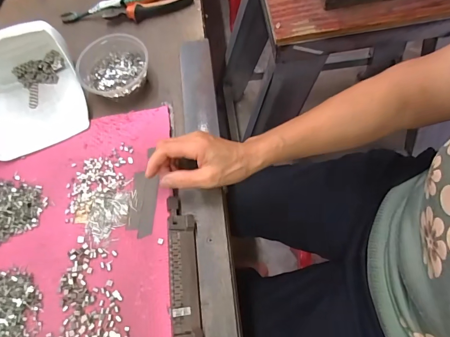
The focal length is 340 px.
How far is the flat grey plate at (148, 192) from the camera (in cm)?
44.7
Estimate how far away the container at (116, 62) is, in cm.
50.8
